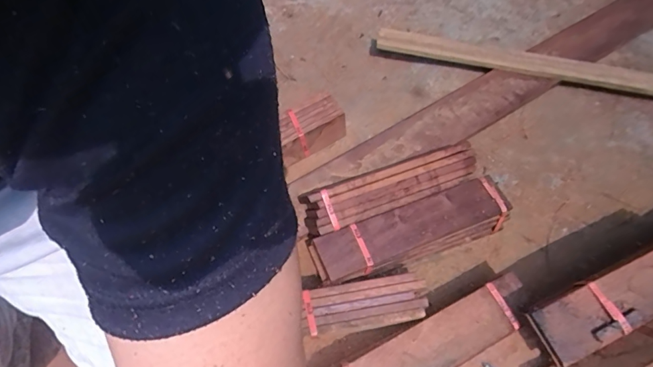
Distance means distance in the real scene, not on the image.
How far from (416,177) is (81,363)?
1.564 feet

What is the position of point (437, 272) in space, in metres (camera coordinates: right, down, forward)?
(0.174, 0.140, 0.652)

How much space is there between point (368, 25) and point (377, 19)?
26 millimetres

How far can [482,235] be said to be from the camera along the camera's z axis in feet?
2.239

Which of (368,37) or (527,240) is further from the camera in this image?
(368,37)

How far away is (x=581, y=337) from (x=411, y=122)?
418mm

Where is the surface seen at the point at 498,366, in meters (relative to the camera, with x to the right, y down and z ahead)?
(0.223, 0.238, 0.539)

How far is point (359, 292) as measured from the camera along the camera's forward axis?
55.8 cm

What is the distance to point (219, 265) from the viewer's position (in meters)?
0.168

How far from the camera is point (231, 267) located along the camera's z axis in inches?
6.74

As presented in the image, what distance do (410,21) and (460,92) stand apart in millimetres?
236

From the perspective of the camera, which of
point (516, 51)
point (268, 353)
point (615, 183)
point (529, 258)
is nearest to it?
point (268, 353)

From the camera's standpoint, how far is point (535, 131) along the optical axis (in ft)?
2.718

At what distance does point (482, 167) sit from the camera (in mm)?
773

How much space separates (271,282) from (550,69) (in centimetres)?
93.2

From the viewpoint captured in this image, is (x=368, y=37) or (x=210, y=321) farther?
(x=368, y=37)

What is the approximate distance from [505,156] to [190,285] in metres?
0.742

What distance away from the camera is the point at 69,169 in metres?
0.153

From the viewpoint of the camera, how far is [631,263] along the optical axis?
55.1cm

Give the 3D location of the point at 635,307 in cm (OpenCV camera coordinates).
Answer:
(38.6, 15.5, 52.0)

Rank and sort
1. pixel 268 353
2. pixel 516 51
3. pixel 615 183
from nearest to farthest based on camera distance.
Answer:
1. pixel 268 353
2. pixel 615 183
3. pixel 516 51

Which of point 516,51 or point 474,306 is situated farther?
point 516,51

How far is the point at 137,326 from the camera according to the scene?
6.61 inches
